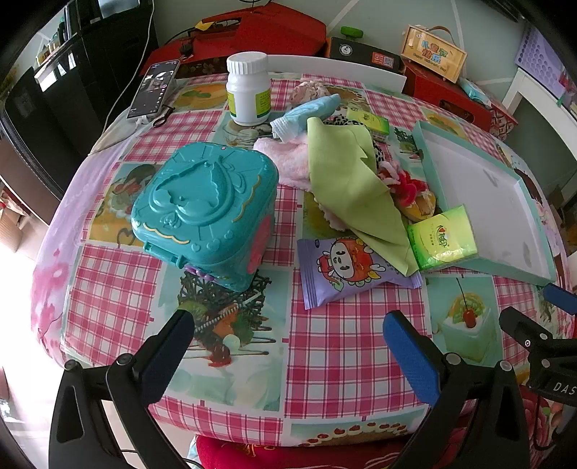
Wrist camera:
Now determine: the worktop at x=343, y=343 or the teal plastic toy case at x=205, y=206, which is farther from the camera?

The worktop, it's more distant.

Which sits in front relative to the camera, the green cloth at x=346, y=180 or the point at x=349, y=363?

Should be the point at x=349, y=363.

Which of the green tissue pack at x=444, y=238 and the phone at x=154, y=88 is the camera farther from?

The phone is deeper.

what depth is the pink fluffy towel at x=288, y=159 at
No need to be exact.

Around 0.20 meters.

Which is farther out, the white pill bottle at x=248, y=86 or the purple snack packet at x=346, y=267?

The white pill bottle.

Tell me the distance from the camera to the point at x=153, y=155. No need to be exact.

I'd estimate 0.25 meters.

